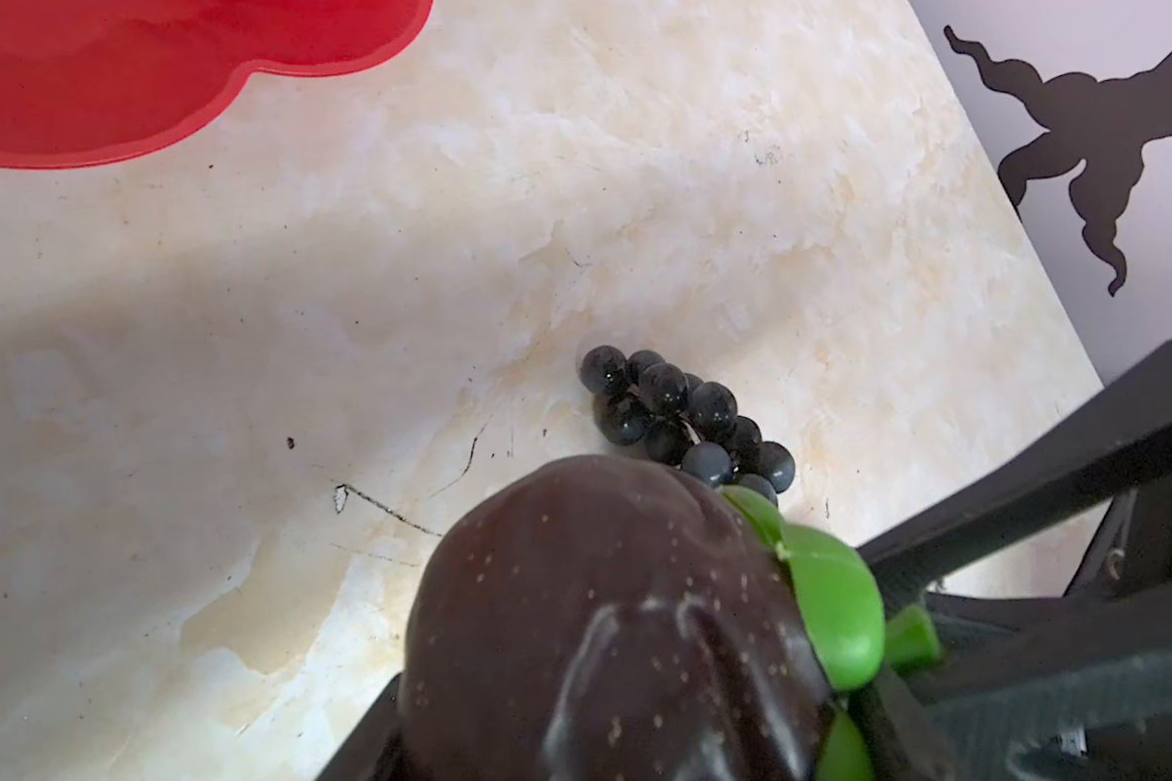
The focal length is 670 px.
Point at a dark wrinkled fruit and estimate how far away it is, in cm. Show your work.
Pixel: (617, 704)
Endpoints: (400, 707), (832, 707)
Size in pixels = 832 - 400 = 432 px
Physical size ≈ 4.9 cm
Depth = focal length * physical size / size in pixels = 670 * 4.9 / 432 = 7.6 cm
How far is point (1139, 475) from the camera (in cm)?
11.5
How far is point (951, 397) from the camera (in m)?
0.412
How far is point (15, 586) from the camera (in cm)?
15.8
